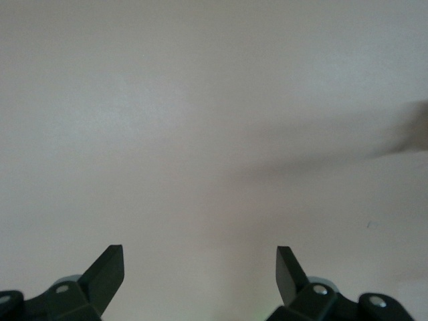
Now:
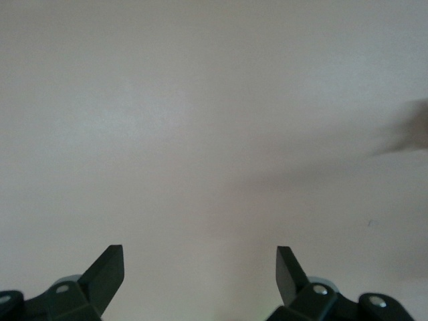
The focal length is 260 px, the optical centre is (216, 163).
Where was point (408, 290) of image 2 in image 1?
[406, 290]
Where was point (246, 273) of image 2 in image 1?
[245, 275]
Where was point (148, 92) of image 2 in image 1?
[144, 91]
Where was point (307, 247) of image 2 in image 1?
[306, 249]
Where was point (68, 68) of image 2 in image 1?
[59, 65]
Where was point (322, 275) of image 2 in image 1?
[322, 275]
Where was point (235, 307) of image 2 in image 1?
[234, 309]
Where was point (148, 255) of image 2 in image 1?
[145, 258]
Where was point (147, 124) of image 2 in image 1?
[143, 125]
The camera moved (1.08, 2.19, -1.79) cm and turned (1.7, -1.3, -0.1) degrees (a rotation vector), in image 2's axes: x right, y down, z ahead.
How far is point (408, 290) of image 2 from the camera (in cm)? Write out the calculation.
Match in image 1: (406, 290)
Lens distortion: small
Corrected for the turn = (406, 290) rotated by (-1.7, 1.3, 0.1) degrees = (418, 302)
Disparity in y = 302 - 290 = 12 px
Pixels from centre = 302 - 163 = 139 px
Depth = (focal length * move down - pixels from centre * move ahead) / disparity = (260 * 2.19 - 139 * (-1.79)) / 12 = (569.4 - (-248.81)) / 12 = 818.21 / 12 = 68.2 cm
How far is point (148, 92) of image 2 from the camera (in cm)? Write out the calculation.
Match in image 1: (144, 91)
Lens distortion: small
Corrected for the turn = (144, 91) rotated by (-1.7, 1.3, 0.1) degrees = (151, 100)
Disparity in y = 100 - 92 = 8 px, too small to triangulate
Estimated depth ~ 61.1 cm
